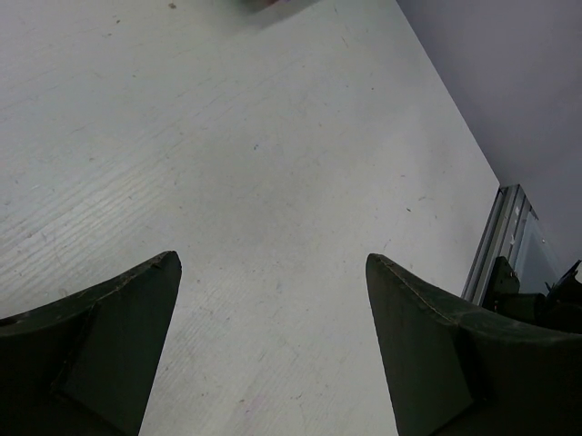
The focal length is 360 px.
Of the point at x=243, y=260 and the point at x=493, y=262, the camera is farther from the point at x=493, y=262.
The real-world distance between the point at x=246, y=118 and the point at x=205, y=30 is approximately 8.8 cm.
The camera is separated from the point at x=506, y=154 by 66.1 cm.
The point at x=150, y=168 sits 27.0 cm from the camera.
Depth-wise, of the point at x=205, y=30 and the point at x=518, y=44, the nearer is the point at x=205, y=30.
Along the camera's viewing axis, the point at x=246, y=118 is 33.3 cm out.
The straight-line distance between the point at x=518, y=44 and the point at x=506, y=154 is 19.9 cm.
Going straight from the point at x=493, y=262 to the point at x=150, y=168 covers 55.1 cm.
